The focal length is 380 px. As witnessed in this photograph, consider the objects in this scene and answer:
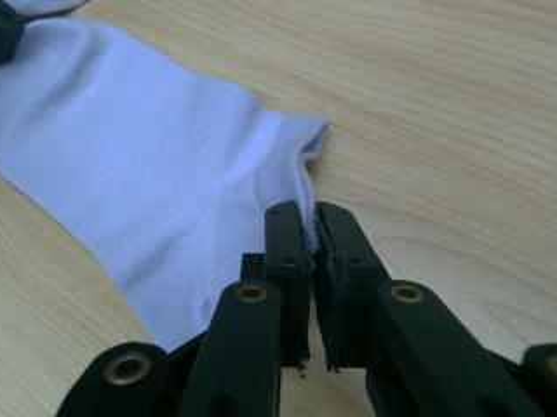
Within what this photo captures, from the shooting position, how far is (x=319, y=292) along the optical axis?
8.7 cm

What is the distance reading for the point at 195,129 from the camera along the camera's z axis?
0.14 m

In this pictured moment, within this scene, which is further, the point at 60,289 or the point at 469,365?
the point at 60,289

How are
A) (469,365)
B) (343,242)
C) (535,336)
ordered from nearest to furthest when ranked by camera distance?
(469,365), (343,242), (535,336)

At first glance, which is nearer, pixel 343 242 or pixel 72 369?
pixel 343 242

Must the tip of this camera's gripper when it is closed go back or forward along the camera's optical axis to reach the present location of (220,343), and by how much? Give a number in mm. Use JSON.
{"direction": "back", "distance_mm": 56}

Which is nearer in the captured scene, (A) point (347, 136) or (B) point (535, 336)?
(B) point (535, 336)

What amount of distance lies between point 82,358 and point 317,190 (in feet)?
0.33

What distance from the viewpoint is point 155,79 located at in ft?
0.53

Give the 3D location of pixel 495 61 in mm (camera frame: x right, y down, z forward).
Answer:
(85, -58, 148)

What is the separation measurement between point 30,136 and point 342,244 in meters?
0.15

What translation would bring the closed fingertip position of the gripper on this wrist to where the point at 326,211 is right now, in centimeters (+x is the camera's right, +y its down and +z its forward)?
(0.5, -0.6, -1.5)

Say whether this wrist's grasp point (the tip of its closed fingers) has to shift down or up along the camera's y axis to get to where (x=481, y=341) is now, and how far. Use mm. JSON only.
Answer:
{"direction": "down", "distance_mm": 34}

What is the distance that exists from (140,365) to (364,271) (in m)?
0.04

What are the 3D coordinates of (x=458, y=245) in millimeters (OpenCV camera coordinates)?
(59, 12, 125)

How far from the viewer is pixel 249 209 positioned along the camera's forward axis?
116mm

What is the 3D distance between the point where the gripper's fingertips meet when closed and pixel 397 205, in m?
0.04

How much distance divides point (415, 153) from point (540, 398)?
0.324 ft

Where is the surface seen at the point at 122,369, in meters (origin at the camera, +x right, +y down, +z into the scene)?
(-0.023, 0.024, 0.055)

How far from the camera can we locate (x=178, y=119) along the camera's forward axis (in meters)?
0.15

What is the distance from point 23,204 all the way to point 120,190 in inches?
1.84

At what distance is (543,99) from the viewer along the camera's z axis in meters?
0.14

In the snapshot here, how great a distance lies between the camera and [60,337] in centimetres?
12.9

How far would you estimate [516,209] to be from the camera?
0.13m

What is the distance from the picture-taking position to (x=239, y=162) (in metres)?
0.13

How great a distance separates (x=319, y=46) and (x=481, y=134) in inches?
2.92

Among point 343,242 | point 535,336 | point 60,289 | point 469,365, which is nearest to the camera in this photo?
point 469,365
